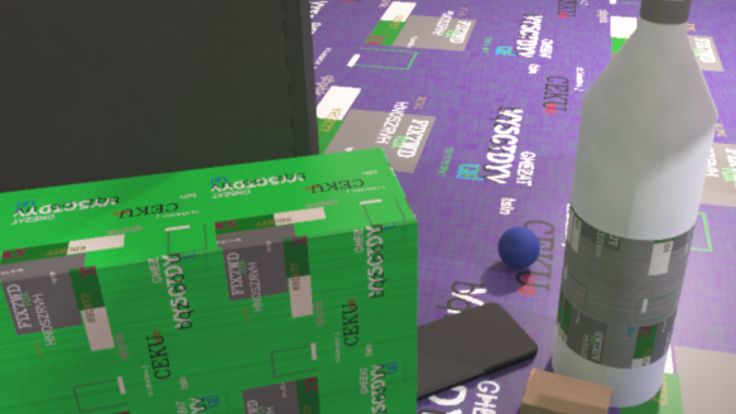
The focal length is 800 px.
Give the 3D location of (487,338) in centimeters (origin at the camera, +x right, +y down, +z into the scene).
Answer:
(10.0, 10.9, 67.0)

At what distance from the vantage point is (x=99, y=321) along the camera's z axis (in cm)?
27.4

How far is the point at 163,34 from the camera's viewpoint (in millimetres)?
387

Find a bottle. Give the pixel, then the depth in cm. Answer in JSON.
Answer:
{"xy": [634, 205], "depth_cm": 51.8}

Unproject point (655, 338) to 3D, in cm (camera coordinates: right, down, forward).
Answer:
(21.0, 9.6, 58.1)

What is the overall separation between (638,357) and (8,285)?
458 millimetres

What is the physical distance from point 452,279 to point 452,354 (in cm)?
10.9

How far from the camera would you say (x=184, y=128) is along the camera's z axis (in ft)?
1.350

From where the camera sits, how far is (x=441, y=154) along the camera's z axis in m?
0.958

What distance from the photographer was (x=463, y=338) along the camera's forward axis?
0.671m

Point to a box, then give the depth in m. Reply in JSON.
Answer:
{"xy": [566, 405], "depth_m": 0.586}

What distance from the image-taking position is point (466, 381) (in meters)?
0.637

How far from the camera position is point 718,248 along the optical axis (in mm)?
782

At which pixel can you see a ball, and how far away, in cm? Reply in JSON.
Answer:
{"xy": [519, 248], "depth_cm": 73.8}

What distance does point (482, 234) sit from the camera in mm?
814
